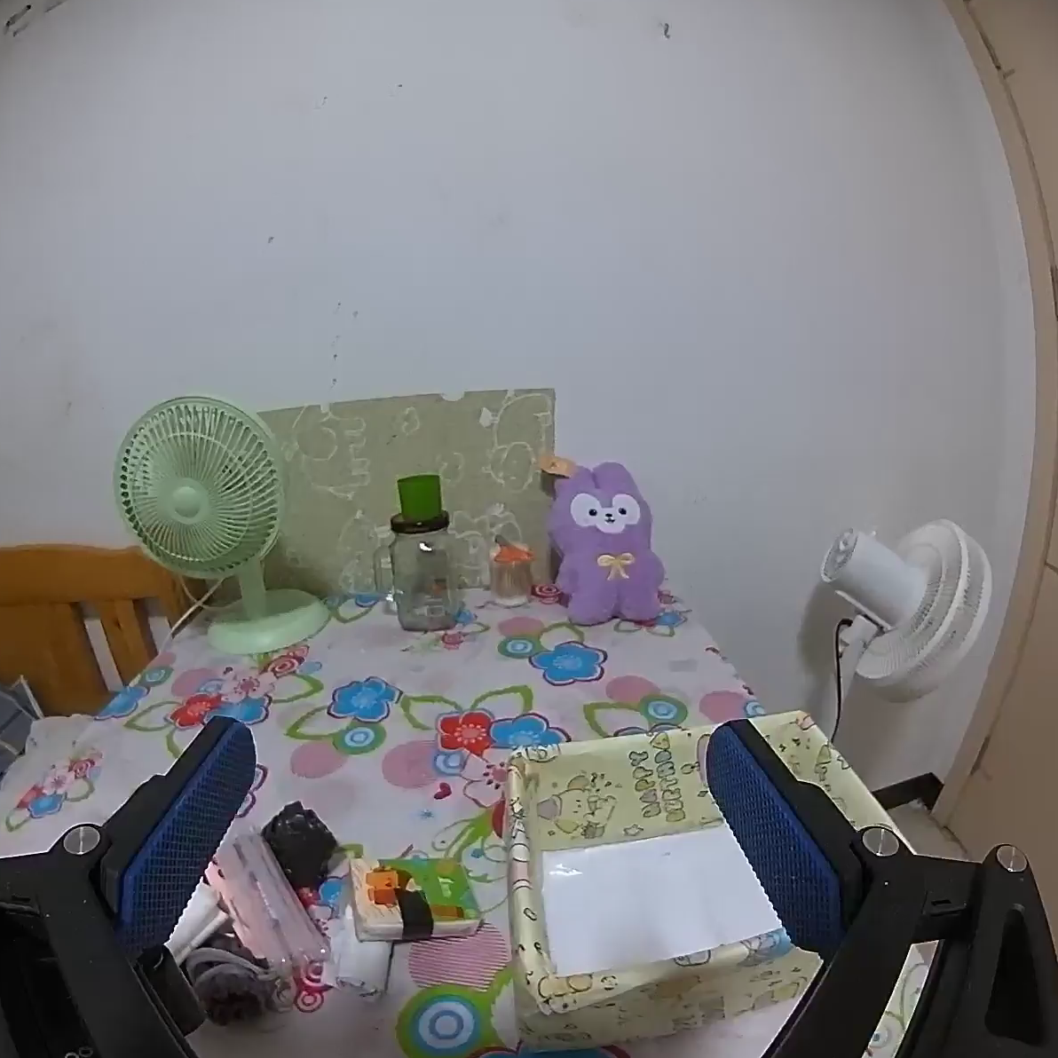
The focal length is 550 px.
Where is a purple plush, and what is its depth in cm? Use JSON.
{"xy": [599, 522], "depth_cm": 68.0}
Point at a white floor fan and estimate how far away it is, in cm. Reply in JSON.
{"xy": [919, 597], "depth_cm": 60.2}
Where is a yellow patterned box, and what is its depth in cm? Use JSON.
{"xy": [614, 790], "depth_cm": 30.8}
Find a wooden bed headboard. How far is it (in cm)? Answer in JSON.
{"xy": [18, 605], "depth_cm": 79.2}
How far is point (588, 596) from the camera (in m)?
0.66
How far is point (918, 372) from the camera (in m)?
0.68
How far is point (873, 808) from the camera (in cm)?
21.5
